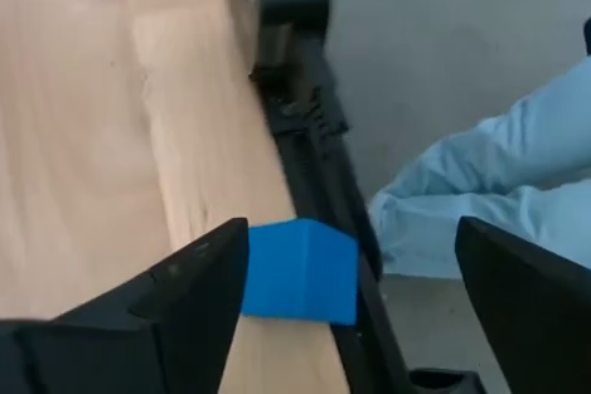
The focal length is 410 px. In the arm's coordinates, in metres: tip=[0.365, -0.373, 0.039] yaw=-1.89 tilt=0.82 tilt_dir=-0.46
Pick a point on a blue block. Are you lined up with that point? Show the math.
Blue block: pixel (303, 271)
Spot straight below the gripper: (334, 262)
Error right in the image: about -0.010 m
Error up in the image: about -0.003 m
Image right, in the arm's axes = (cos(yaw), sin(yaw)) = (cos(-1.89), sin(-1.89)) = (-0.314, -0.949)
Image up, in the arm's axes = (-sin(yaw), cos(yaw)) = (0.949, -0.314)
Move = error right * image right + error up * image up = -0.010 * (-0.314, -0.949) + (-0.003) * (0.949, -0.314) = (0.000, 0.010) m
New position = tip + move = (0.365, -0.373) + (0.000, 0.010) = (0.365, -0.363) m
Length of the move = sqrt(0.000^2 + 0.010^2) = 0.010 m
Lined up (within 0.02 m)? 0.010 < 0.02, so yes
